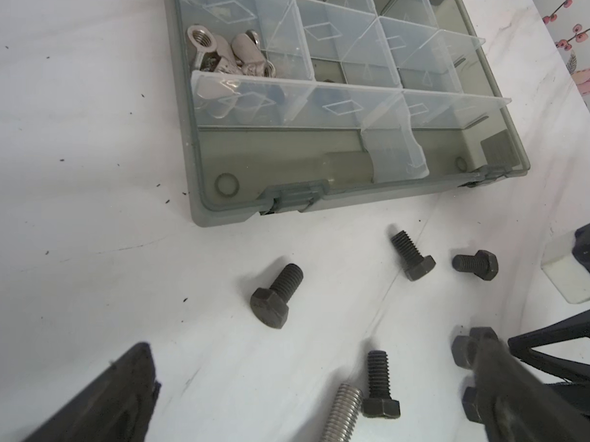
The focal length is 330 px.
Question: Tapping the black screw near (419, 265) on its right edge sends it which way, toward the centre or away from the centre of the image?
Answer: Toward the centre.

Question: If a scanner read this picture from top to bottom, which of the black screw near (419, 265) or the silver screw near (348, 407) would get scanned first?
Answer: The black screw.

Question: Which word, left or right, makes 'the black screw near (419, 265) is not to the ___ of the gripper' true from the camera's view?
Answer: Left.

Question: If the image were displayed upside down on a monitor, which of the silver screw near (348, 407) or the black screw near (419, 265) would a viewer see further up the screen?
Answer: The silver screw.

